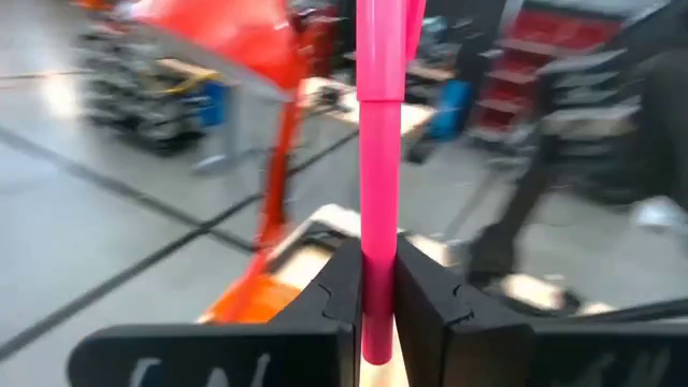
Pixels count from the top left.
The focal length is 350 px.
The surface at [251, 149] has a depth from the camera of 3.39 metres.
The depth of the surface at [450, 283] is 0.07 metres.
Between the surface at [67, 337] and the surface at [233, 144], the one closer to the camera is the surface at [67, 337].
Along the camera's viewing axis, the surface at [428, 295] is 0.07 metres out.
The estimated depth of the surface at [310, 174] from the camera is 3.06 metres.
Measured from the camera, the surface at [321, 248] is 0.77 metres away.
